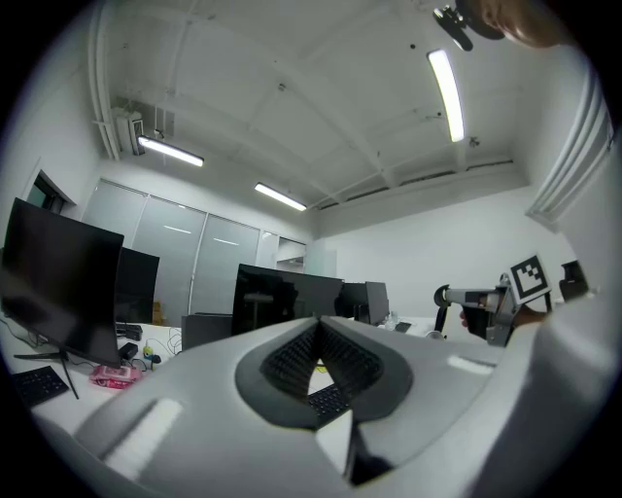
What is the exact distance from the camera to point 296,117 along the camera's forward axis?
72.63 inches

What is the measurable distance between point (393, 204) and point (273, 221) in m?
2.769

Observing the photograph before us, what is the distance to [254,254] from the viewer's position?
2999 millimetres

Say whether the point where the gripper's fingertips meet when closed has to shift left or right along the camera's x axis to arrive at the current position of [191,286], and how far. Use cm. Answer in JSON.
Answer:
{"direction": "left", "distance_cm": 210.8}

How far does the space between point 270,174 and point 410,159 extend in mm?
2914

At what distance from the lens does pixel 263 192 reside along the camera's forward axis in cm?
257.0

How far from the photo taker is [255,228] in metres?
3.095

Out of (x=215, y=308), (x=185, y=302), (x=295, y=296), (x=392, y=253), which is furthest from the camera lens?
(x=392, y=253)

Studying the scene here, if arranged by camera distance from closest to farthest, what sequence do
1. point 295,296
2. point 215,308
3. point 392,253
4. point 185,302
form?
point 295,296, point 185,302, point 215,308, point 392,253

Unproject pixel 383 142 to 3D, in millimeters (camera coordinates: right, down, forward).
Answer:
(1225, -1823, 2071)

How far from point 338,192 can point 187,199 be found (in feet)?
9.636

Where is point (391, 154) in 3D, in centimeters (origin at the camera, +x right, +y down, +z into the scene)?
(146.9, -175.1, 227.5)

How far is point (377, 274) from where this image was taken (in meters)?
2.824

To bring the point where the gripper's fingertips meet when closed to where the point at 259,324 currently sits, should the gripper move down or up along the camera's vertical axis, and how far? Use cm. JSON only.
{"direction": "down", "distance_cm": 21.9}

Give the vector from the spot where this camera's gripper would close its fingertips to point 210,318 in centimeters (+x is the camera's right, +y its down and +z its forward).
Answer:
(-40.6, 22.3, 36.1)

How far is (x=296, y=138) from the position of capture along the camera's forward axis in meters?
2.261

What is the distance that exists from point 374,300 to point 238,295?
3.649 feet

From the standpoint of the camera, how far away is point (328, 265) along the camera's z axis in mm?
3524

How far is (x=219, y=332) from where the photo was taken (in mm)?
480

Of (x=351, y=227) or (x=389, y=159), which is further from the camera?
(x=351, y=227)

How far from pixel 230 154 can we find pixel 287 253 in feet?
8.598

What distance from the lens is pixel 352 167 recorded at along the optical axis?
281.2 centimetres

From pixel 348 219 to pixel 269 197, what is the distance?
2052 millimetres

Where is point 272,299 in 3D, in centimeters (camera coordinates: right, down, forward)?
(-15.1, 19.5, 52.7)

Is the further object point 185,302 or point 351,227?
point 351,227

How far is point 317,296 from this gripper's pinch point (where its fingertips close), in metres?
0.607

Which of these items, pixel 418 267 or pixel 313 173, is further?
pixel 313 173
